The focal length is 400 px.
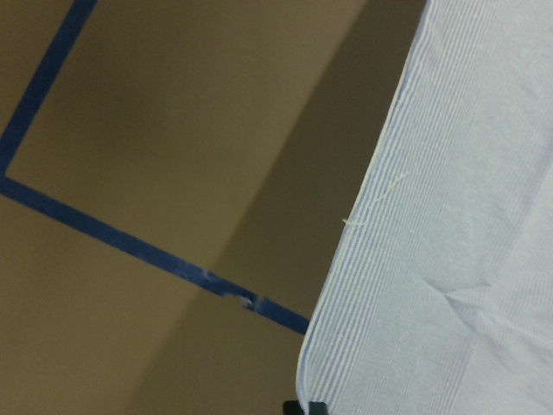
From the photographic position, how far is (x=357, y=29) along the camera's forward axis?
0.753 feet

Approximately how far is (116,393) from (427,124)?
0.227 metres

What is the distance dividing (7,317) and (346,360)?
0.180 metres

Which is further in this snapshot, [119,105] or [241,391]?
[241,391]

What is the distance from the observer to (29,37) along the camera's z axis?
0.677 ft

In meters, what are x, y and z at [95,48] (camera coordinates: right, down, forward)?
(-0.095, -0.085, 0.211)

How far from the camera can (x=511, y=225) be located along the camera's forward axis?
0.233 metres

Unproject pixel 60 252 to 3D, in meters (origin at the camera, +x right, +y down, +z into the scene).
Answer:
(-0.117, 0.023, 0.217)

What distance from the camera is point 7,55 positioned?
0.205 metres

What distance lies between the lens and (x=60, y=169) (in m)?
0.213

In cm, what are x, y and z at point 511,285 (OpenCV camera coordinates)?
(13.9, 4.5, 23.6)

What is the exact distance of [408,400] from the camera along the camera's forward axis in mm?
218

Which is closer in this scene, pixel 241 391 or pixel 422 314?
pixel 422 314

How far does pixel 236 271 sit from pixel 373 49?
0.151 meters

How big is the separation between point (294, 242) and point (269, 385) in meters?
0.088

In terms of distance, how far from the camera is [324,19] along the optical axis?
8.93 inches

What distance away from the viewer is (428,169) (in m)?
0.217

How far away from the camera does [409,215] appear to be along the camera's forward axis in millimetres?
214

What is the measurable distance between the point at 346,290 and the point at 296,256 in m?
0.046

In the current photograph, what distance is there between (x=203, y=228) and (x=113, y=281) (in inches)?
2.23
